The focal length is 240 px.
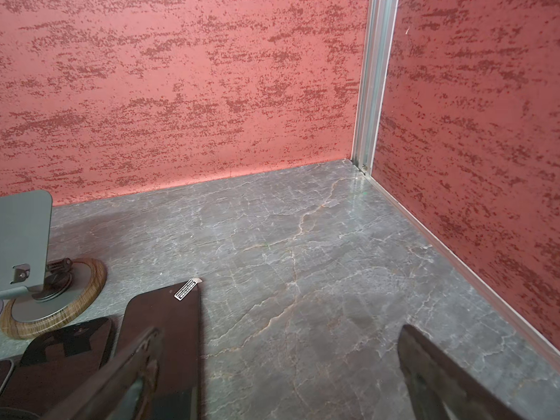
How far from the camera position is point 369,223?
0.328m

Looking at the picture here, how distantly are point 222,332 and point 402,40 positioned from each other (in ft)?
1.477

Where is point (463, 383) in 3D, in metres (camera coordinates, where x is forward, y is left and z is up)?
(0.067, -0.049, -0.044)

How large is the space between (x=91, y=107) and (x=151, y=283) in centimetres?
29.1

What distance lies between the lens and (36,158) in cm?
39.2

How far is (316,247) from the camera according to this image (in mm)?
300

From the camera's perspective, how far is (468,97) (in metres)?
0.284

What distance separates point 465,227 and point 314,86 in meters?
0.312

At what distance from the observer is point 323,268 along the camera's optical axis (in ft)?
0.901

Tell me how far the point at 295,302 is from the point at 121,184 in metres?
0.398

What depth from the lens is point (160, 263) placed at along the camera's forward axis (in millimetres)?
296

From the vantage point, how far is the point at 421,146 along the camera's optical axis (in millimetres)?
370

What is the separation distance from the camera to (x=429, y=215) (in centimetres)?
38.0

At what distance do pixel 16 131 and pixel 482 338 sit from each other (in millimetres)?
641

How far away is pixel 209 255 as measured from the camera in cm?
30.0

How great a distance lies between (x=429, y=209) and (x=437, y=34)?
22.4 centimetres

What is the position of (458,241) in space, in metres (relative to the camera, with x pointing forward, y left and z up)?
(0.336, -0.245, -0.040)

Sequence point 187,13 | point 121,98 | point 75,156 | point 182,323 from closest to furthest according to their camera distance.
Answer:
point 182,323 < point 187,13 < point 121,98 < point 75,156

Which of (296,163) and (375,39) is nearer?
(375,39)

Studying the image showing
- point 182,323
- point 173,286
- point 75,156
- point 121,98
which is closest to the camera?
point 182,323

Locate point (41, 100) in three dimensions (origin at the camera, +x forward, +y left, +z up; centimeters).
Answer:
(35.1, 35.8, 15.4)

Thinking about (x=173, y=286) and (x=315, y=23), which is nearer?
(x=173, y=286)

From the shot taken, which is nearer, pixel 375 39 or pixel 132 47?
pixel 132 47
